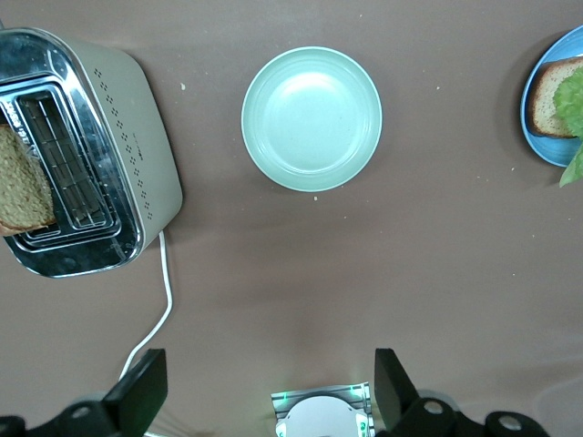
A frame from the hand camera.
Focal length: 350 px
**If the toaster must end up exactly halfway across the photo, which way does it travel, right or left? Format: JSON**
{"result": "right"}

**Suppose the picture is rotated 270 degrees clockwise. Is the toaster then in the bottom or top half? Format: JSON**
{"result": "bottom"}

